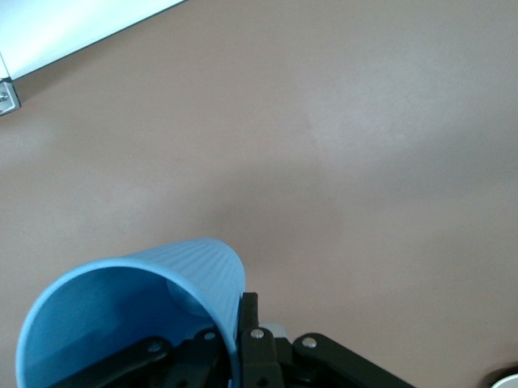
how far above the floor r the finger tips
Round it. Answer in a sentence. To bring its tips level with the floor, the hand must descend 11 inches.
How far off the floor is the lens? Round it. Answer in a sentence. The lens's height over the floor is 17 inches.
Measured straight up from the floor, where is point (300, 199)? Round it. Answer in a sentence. Relative to the floor, the height of point (300, 199) is 0 inches.
